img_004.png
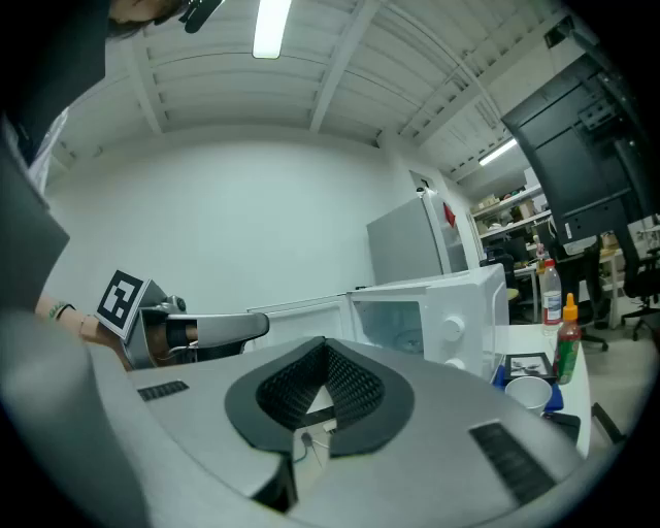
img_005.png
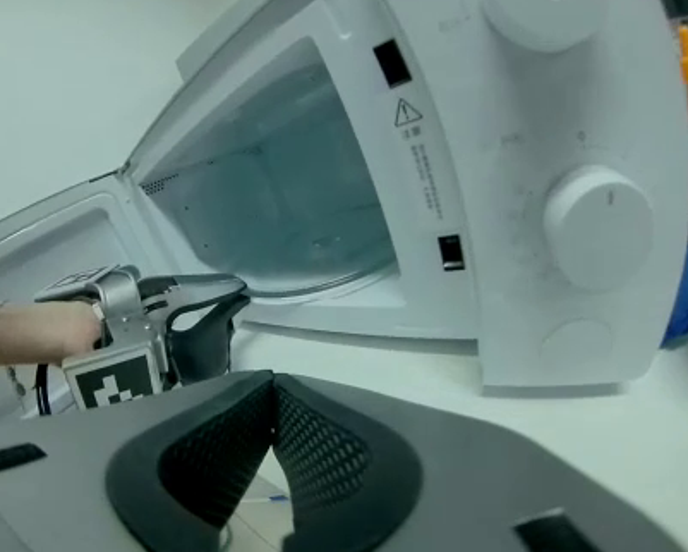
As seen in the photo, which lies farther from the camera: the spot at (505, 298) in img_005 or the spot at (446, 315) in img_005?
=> Looks like the spot at (446, 315) in img_005.
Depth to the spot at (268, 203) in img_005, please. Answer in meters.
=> Roughly 0.47 meters from the viewpoint.
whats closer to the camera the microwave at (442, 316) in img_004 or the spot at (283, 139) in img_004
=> The microwave at (442, 316) in img_004, it seems.
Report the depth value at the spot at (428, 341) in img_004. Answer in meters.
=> About 0.29 meters.
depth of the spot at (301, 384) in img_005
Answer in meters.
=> Around 0.10 meters.
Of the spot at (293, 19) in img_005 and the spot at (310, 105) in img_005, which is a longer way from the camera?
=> The spot at (310, 105) in img_005, by depth.
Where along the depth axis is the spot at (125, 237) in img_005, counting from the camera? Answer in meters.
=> Looks like 0.24 meters.
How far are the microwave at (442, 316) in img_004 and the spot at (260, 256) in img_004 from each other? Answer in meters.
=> roughly 1.05 meters
